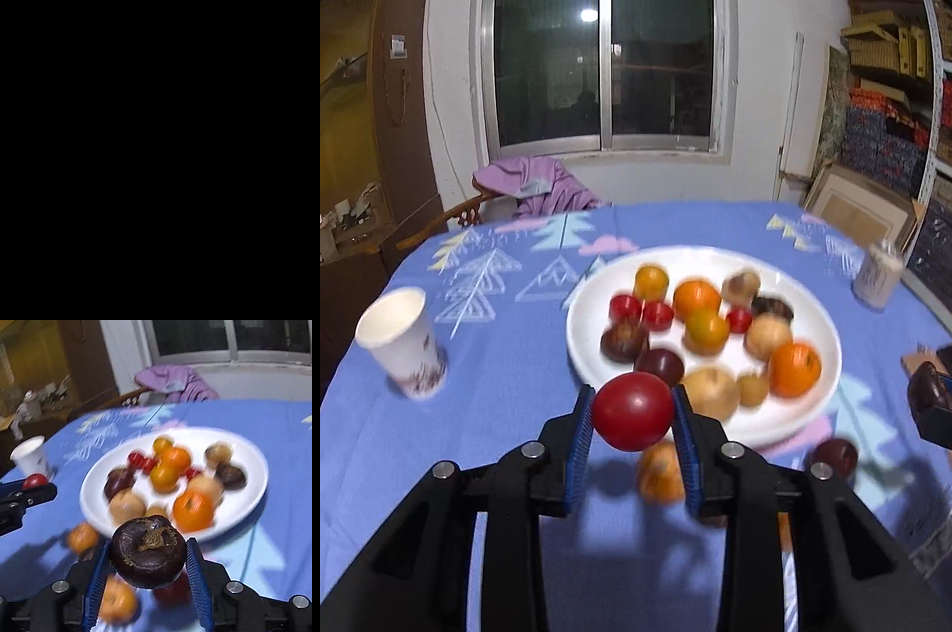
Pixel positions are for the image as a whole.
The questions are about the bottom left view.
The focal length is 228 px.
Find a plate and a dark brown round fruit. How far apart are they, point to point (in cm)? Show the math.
Plate: at (254, 475), depth ≈ 27.8 cm
Dark brown round fruit: at (149, 556), depth ≈ 11.3 cm
Gap across the image ≈ 14.8 cm
Depth gap = 27.8 − 11.3 = 16.5 cm
Straight-line distance = √(gap across the image² + depth gap²) = √(14.8² + 16.5²) = 22.2 cm
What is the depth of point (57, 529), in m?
0.314
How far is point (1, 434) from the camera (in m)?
1.410
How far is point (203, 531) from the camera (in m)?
0.225
